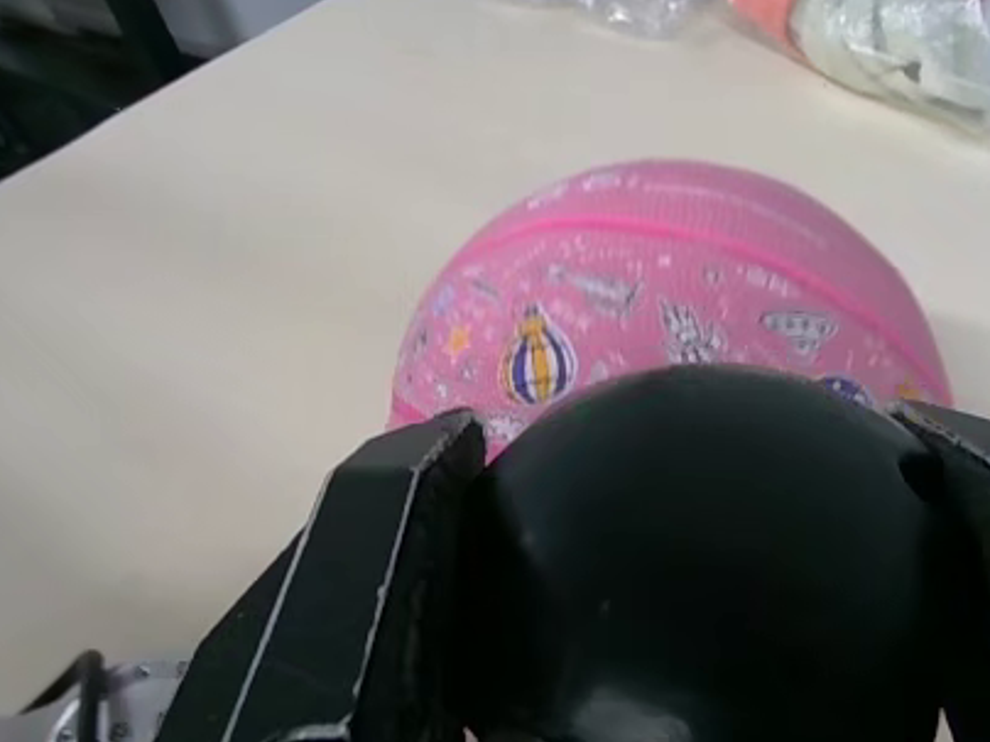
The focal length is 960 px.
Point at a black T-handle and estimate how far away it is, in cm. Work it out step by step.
Pixel: (702, 593)
Edges: (467, 577), (947, 647)
Span in pixels = sqrt((947 - 467)^2 + (647 - 577)^2) = 485 px
Real span: about 3.9 cm
Distance = focal length * real span / span in pixels = 960 * 3.9 / 485 = 7.7 cm
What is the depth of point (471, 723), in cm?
7.9
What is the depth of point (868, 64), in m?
0.55
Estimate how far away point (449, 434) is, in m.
0.09
